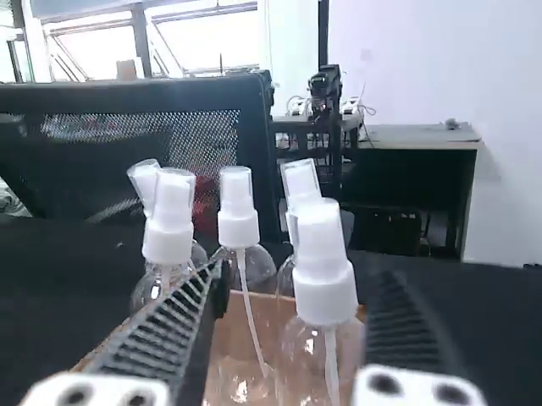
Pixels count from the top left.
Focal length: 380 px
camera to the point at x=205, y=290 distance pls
Around 11 centimetres.
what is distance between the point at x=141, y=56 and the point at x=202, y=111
Around 234 centimetres.
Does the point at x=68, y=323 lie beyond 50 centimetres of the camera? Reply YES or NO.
NO.
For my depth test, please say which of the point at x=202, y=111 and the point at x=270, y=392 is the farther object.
The point at x=202, y=111.
